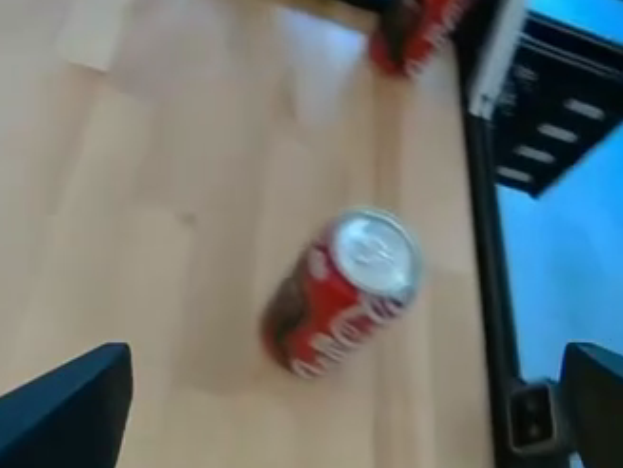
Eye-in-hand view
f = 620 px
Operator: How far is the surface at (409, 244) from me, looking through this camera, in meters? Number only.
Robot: 0.347
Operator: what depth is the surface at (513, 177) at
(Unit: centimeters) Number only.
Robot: 84.5
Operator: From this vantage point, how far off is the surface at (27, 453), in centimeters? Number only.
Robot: 7.0
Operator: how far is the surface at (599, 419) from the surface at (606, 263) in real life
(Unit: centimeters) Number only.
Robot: 195.1
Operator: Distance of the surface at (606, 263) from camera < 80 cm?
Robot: no
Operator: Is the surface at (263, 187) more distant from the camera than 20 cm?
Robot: yes
